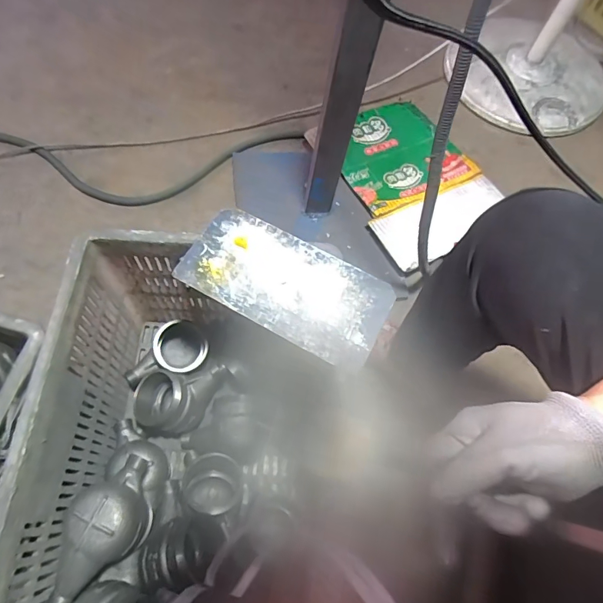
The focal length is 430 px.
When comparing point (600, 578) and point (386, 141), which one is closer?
point (600, 578)

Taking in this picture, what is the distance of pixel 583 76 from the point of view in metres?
0.937

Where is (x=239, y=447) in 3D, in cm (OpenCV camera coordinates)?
(-9.5, 22.0, 66.2)

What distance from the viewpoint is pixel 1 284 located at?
718 mm

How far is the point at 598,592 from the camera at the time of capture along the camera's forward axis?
54.0 cm

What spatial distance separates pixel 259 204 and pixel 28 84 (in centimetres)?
60.1

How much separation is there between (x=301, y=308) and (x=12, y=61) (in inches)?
37.31

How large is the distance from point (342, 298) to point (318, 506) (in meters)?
0.332

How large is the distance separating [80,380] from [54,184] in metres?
0.498

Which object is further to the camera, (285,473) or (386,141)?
(386,141)

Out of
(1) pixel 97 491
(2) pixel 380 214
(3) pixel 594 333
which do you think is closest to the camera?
(3) pixel 594 333

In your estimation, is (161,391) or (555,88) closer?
(161,391)

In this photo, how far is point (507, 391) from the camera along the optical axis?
59.1cm

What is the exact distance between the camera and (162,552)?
486mm

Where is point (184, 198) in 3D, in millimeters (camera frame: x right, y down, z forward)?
(-229, -202, 829)

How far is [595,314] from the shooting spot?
0.329 metres

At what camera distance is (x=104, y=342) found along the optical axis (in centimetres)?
56.1

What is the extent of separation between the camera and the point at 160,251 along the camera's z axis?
1.671 ft

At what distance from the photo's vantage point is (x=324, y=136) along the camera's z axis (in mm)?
641

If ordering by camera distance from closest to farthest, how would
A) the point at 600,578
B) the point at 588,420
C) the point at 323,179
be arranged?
1. the point at 588,420
2. the point at 600,578
3. the point at 323,179

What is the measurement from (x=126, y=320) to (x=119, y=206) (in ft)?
0.978

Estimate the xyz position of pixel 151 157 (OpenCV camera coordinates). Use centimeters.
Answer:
(-30.3, -29.2, 85.5)

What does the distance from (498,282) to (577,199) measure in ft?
0.293
